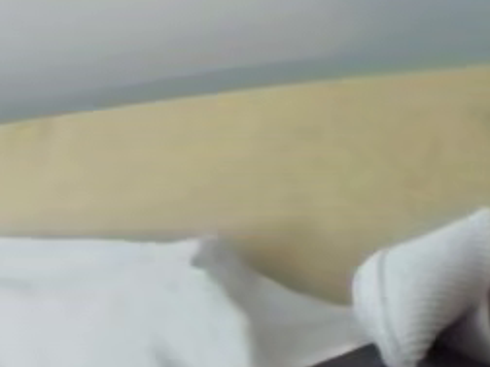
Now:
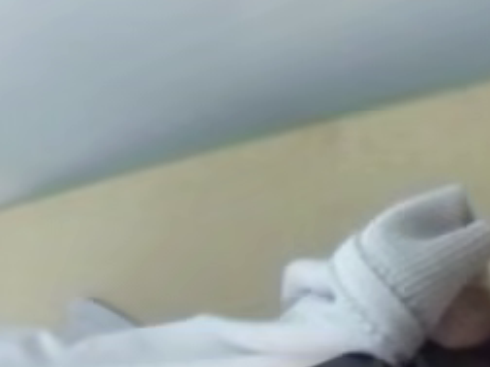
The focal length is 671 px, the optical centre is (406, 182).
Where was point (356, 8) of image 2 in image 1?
out of view
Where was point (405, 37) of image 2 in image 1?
[143, 28]
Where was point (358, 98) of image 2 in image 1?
[85, 94]
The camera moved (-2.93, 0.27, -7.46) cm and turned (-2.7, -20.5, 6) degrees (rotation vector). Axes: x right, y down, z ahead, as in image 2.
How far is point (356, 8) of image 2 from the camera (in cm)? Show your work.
In image 1: out of view, so can't triangulate
Estimated depth: about 48.8 cm
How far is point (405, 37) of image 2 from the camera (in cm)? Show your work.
In image 1: (143, 28)
Lens distortion: too large to triangulate
Estimated depth: about 51.1 cm
